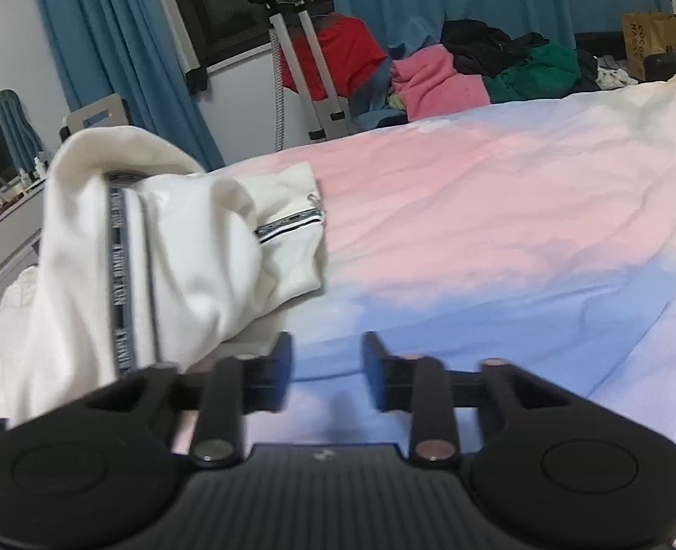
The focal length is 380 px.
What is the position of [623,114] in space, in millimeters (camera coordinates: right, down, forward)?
(359, -193, 342)

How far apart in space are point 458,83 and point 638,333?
118.0 centimetres

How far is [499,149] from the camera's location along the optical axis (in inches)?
13.94

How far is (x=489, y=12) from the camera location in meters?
1.257

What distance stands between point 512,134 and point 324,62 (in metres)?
1.001

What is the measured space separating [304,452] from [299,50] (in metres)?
1.388

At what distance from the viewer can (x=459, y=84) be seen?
43.13 inches

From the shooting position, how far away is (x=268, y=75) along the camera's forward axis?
1637 mm

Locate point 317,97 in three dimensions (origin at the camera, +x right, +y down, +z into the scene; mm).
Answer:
(-71, -640, 1271)

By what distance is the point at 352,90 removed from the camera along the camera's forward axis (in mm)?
1248

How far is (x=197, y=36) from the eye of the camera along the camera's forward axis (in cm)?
161.5

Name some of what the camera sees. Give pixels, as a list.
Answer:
- garment (141, 250)

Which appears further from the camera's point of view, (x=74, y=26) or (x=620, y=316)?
(x=74, y=26)

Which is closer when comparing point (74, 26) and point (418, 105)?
point (418, 105)

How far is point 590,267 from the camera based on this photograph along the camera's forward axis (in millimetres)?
202

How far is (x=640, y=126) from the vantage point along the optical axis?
0.312 meters

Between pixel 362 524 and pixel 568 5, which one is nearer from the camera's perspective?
pixel 362 524

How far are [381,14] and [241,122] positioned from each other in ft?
2.938
